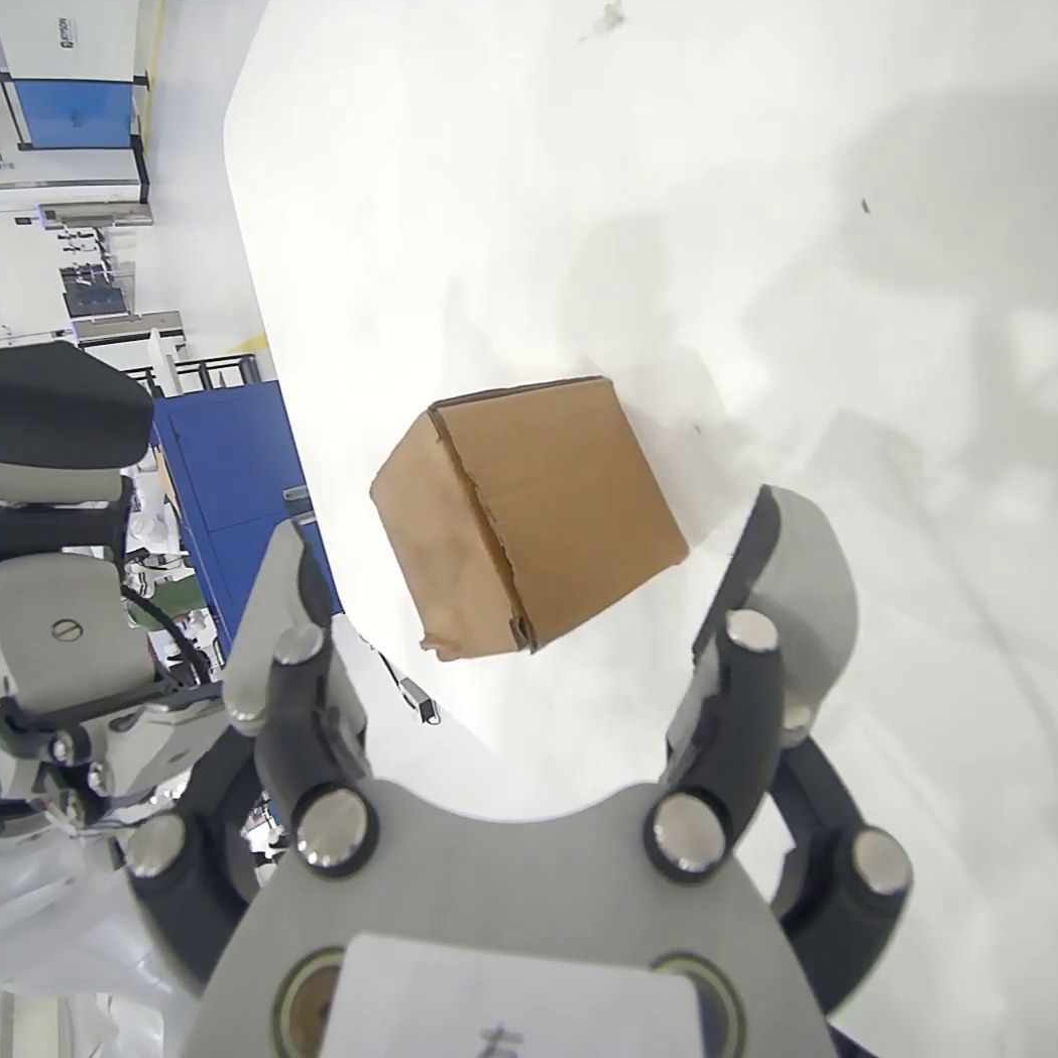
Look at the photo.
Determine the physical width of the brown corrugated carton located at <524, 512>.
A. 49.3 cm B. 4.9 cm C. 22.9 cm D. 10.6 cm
D. 10.6 cm
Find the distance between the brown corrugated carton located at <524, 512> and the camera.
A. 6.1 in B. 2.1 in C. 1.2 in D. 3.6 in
A. 6.1 in
